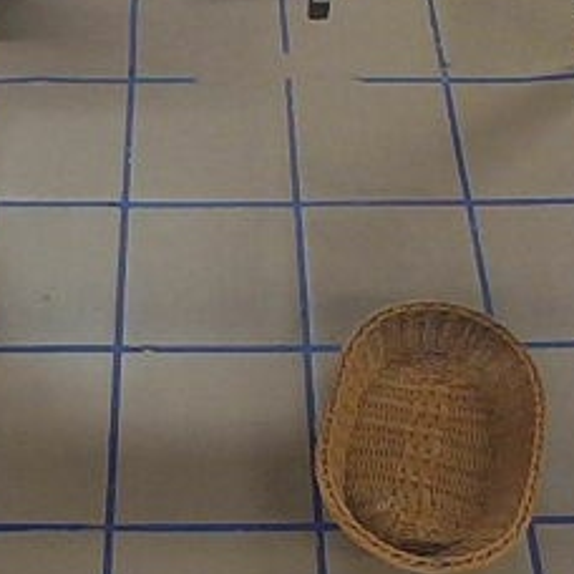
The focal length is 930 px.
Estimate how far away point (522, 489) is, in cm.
101.6
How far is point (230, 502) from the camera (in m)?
1.080
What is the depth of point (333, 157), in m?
1.347
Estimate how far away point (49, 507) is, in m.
1.079
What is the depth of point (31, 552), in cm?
105.0
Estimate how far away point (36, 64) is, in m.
1.444
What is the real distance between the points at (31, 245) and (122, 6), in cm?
50.4
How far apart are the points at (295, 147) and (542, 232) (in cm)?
36.7
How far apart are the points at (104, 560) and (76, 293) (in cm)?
37.2
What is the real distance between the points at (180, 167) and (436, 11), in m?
0.528
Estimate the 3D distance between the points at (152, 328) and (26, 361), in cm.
16.5
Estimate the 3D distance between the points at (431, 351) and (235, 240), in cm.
30.8
